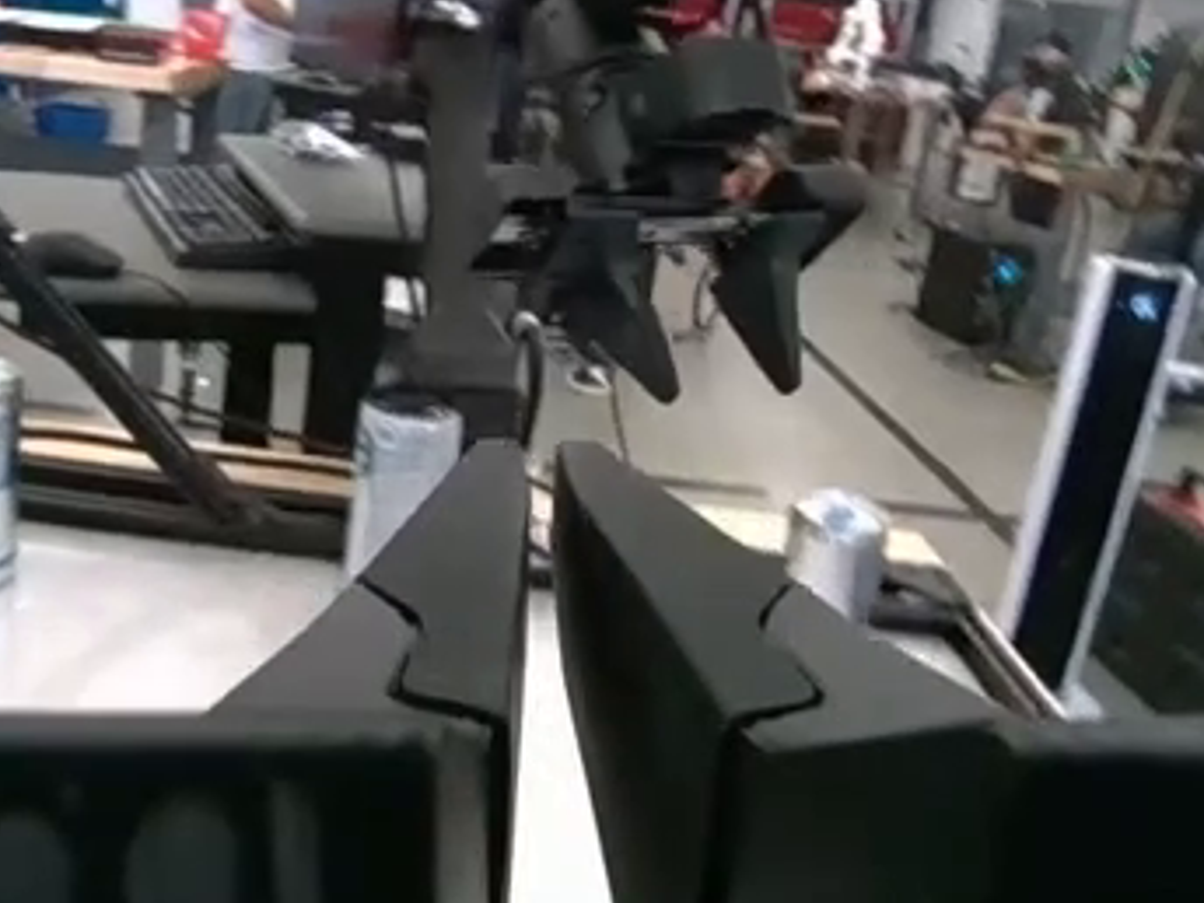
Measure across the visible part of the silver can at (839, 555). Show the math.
Real size ≈ 5.1 cm
Endpoints: (785, 551), (883, 559)
Apparent size = sqrt((883 - 785)^2 + (559 - 551)^2) = 98 px
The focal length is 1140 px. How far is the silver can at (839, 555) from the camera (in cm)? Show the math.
Distance from the camera = focal length * real size / apparent size = 1140 * 5.1 / 98 = 59.3 cm
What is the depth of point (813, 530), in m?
0.62
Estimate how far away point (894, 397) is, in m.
4.11
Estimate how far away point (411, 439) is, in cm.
66.4
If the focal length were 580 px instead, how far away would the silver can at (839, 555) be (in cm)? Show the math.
Distance from the camera = focal length * real size / apparent size = 580 * 5.1 / 98 = 30.2 cm
